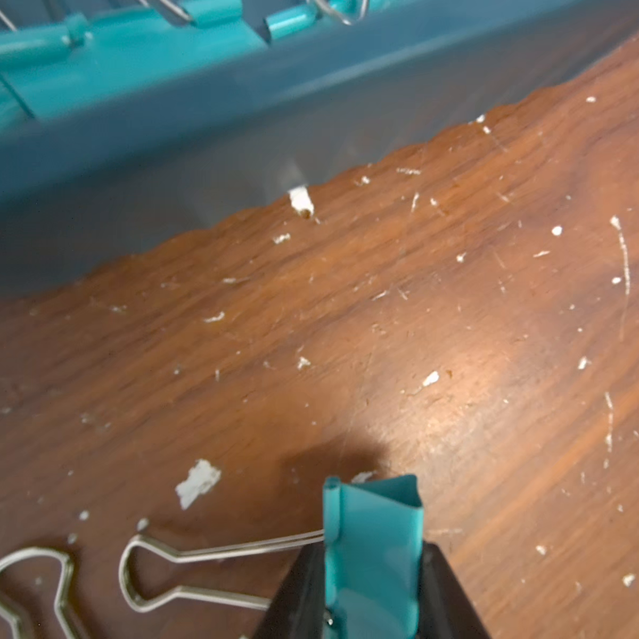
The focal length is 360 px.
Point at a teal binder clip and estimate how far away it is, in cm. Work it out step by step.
Pixel: (373, 515)
Endpoints: (324, 556), (420, 556)
Apparent span = 420 - 324 = 96 px
Physical span ≈ 2.4 cm
Distance = focal length * physical span / apparent span = 360 * 2.4 / 96 = 9.0 cm
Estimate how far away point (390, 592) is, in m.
0.085
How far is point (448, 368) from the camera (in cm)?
11.6
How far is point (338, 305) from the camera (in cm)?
10.7
